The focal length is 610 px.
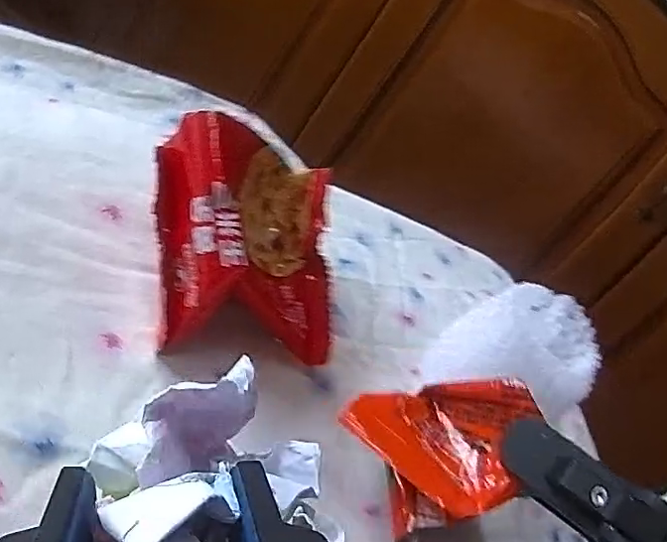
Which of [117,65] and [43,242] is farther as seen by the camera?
[117,65]

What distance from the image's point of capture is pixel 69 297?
0.177 m

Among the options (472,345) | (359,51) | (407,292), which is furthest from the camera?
(359,51)

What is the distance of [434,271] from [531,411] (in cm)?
15.3

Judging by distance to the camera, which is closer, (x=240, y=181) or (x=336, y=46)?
(x=240, y=181)

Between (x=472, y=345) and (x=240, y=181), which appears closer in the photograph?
(x=240, y=181)

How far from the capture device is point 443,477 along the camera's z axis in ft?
0.557

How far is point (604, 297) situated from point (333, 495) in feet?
2.094

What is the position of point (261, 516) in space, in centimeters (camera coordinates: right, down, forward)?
(-1.1, 4.1, 9.6)

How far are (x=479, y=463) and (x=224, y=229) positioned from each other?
0.340 ft

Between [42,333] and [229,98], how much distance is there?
32.09 inches

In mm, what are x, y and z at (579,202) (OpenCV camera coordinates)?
(308, -87, 712)

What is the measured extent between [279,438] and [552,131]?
0.632 m

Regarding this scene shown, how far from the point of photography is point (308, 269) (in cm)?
22.5

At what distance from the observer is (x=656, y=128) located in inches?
25.17

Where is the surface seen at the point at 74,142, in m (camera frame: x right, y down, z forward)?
(-0.102, -0.054, 0.230)

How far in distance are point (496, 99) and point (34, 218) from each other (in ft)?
2.148

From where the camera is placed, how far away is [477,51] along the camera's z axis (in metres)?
0.723

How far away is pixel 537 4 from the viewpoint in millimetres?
667

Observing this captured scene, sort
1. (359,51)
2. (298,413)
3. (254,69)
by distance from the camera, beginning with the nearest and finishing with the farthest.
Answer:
(298,413) < (359,51) < (254,69)

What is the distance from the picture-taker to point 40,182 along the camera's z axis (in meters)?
0.201

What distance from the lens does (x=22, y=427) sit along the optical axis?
13.9 cm

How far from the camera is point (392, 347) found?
0.260 metres
